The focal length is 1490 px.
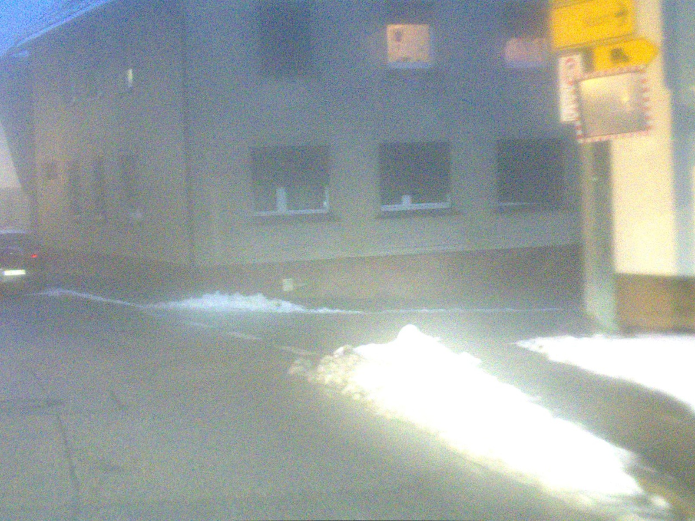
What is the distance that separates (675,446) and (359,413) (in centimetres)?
359

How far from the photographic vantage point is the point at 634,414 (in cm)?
1103

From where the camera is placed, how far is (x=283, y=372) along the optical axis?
15956mm

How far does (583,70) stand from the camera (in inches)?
634

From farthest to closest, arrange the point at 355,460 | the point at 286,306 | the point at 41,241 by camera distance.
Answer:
the point at 41,241 > the point at 286,306 > the point at 355,460

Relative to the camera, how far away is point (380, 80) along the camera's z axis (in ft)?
103

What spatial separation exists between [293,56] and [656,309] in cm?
1504

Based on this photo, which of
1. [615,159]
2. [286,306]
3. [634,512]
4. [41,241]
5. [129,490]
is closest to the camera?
[634,512]

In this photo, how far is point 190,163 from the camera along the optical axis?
102 feet

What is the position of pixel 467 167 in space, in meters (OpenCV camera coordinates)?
(2.59, -2.01, 32.22)

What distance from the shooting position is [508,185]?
32.5m

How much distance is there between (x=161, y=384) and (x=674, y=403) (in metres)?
5.86

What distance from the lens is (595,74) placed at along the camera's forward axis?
15.5m

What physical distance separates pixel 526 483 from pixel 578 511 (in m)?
0.76

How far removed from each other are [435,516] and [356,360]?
7.15 metres

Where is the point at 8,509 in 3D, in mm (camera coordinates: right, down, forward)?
(-1910, 1390, 8376)

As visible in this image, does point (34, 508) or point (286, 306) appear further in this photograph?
point (286, 306)

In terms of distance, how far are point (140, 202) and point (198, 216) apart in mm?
5079

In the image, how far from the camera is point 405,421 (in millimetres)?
11827

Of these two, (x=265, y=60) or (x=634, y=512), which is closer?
(x=634, y=512)

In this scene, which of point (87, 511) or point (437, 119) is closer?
point (87, 511)

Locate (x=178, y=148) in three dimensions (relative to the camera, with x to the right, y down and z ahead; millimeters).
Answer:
(-3577, -2368, 31578)

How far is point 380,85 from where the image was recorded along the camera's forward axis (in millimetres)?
31262
